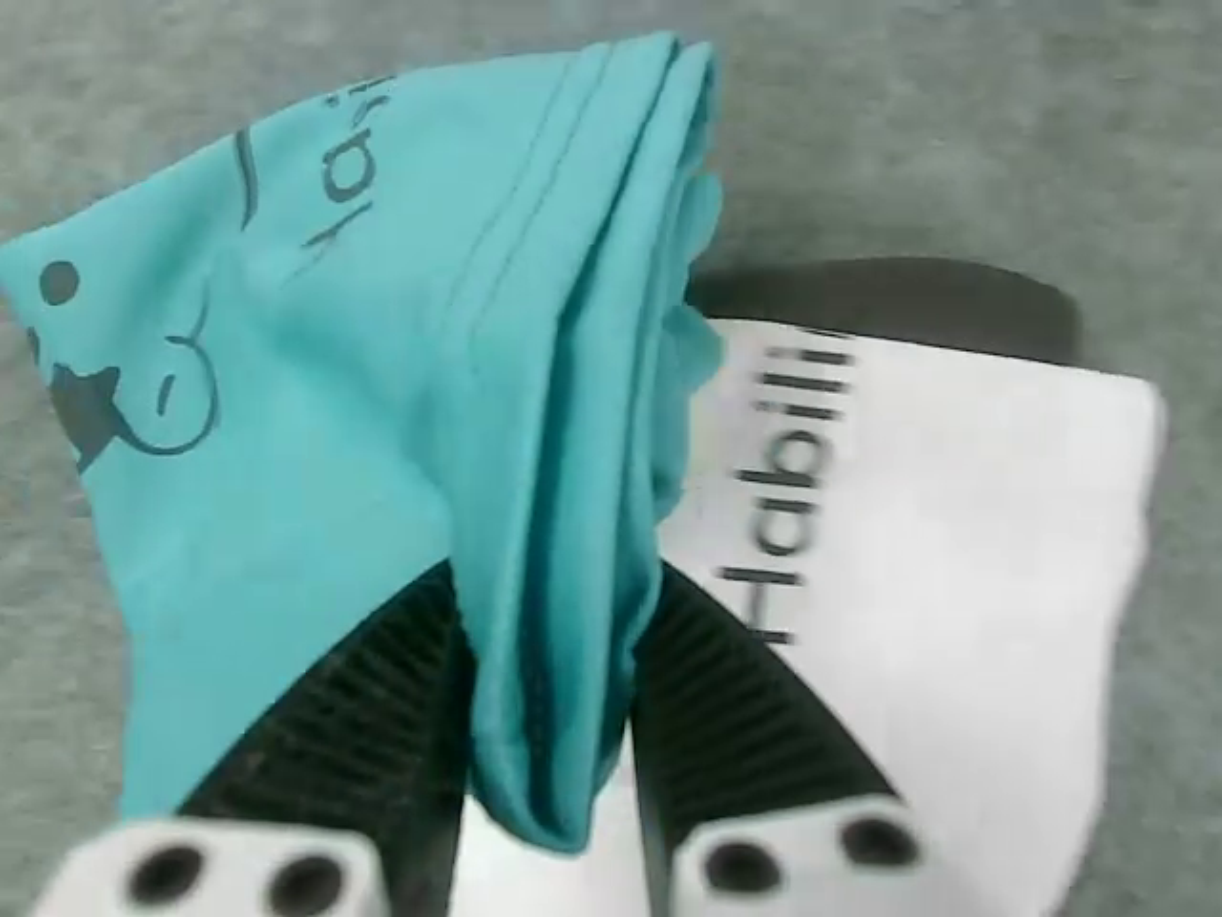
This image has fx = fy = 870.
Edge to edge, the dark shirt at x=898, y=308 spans 2 cm.
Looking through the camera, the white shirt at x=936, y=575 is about 24 cm away.
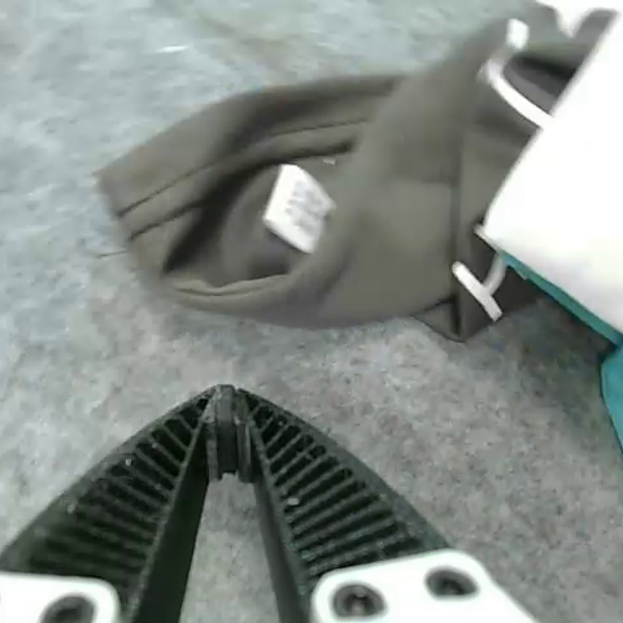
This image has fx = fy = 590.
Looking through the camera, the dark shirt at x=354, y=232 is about 13 cm away.
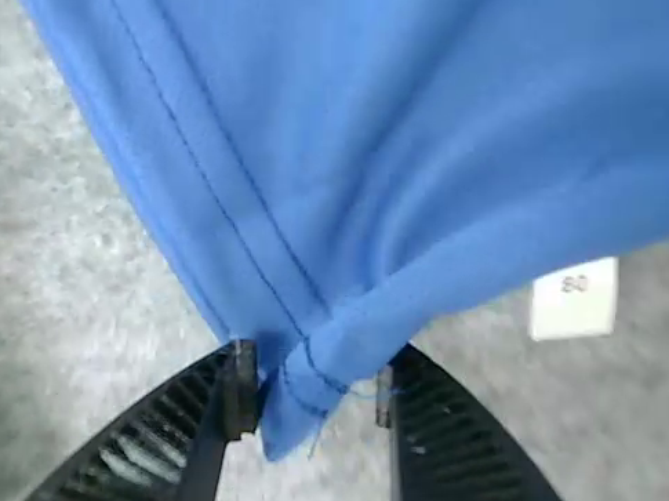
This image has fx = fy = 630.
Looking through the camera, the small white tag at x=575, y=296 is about 13 cm away.
